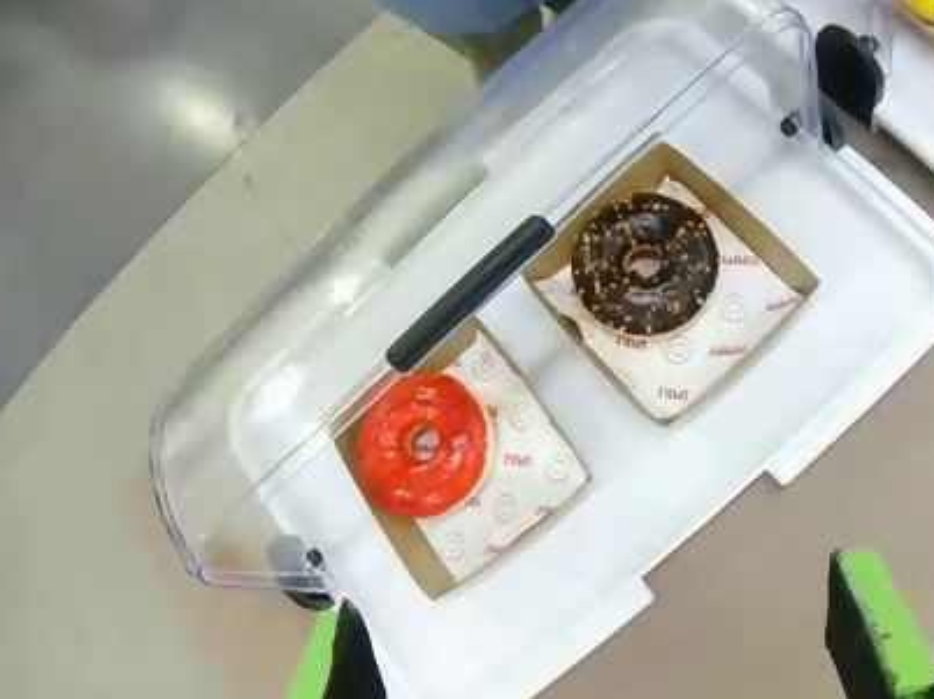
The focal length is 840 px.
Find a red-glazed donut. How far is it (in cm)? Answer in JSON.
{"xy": [424, 447], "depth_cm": 53.4}
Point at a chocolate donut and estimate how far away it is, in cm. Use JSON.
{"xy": [647, 258], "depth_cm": 52.1}
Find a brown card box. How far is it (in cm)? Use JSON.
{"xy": [714, 191], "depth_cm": 51.6}
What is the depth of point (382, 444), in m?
0.54
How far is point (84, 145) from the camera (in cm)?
208.5
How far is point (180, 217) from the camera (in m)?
1.87
